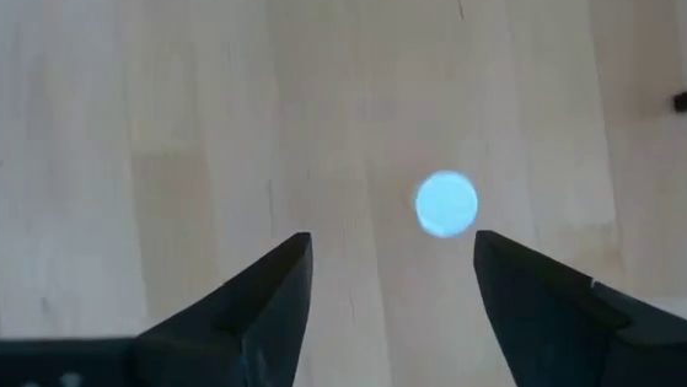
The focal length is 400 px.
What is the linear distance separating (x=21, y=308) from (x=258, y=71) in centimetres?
21.0

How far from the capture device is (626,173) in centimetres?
22.4

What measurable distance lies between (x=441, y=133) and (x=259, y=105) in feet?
0.360

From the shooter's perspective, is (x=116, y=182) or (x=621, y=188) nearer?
(x=621, y=188)

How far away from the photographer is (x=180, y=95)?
243mm

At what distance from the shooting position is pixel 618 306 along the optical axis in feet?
0.210

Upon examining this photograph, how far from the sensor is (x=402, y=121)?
233 millimetres

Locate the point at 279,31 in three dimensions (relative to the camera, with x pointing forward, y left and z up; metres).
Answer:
(0.237, 0.038, 0.098)

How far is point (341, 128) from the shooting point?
0.236 m

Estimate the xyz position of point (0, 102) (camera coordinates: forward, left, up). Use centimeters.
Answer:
(25.2, 21.5, 5.7)

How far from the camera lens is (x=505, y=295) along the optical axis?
0.087 metres

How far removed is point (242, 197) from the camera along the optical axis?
0.793 ft

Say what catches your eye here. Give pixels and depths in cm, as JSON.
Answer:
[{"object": "white cap", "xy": [447, 203], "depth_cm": 16.6}]

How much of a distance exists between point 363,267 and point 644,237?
6.52 inches

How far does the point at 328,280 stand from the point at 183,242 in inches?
3.59

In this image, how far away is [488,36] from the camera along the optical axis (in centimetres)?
22.8
